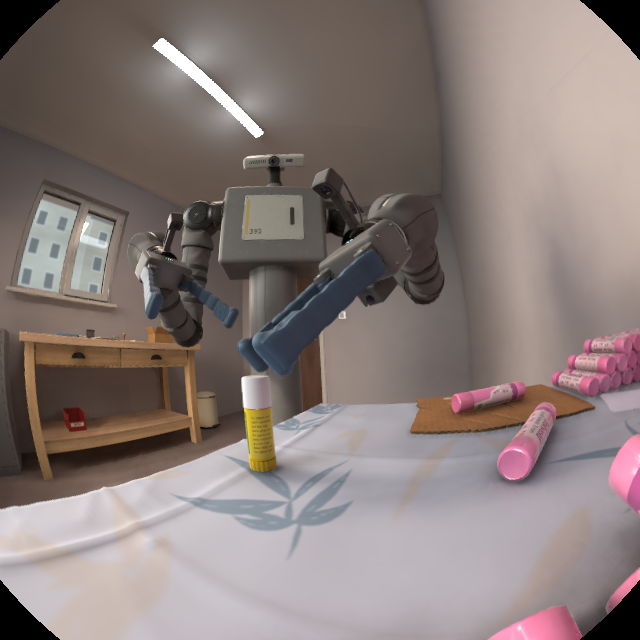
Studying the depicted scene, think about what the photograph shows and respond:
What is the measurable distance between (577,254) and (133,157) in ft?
9.806

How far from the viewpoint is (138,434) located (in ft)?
4.385

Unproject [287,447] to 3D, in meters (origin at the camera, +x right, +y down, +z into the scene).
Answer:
(-0.032, 0.126, 0.223)

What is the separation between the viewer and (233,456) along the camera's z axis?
19.6 cm

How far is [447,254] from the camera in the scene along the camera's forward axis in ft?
8.042

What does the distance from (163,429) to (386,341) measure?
2.328 m

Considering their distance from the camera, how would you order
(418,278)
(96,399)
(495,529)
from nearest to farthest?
(495,529), (418,278), (96,399)

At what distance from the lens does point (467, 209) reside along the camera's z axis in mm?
1559

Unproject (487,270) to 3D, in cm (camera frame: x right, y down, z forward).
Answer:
(113.0, -33.4, 138.9)

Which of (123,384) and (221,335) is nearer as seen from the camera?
(123,384)

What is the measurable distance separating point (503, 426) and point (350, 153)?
7.929ft

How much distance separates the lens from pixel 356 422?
0.307 meters

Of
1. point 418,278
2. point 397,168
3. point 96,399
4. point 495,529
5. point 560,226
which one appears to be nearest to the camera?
point 495,529

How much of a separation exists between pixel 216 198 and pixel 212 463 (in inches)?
116.55

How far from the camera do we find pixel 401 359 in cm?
255.9

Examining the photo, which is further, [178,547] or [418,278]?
[418,278]

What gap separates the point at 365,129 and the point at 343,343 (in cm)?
222.7

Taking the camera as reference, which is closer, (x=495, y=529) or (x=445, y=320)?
(x=495, y=529)

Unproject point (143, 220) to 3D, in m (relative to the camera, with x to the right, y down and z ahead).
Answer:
(-1.853, -1.044, 2.002)

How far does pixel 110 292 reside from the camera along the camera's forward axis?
174.2cm

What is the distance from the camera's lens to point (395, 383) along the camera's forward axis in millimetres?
2556

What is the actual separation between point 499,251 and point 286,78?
175.4 centimetres

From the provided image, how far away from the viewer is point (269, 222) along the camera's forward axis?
0.679 metres
